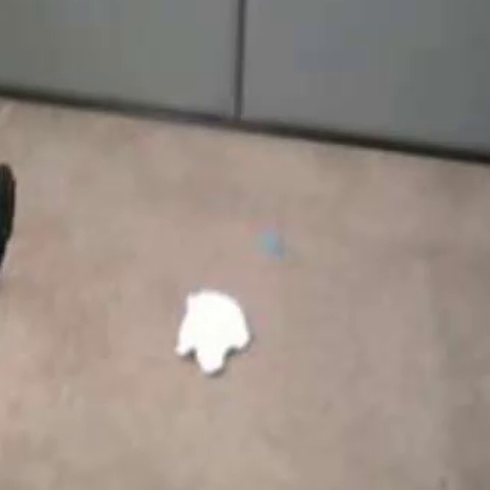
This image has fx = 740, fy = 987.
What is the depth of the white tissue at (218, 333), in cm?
77.1
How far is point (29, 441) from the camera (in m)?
0.641
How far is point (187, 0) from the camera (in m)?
1.109
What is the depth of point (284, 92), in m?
1.133
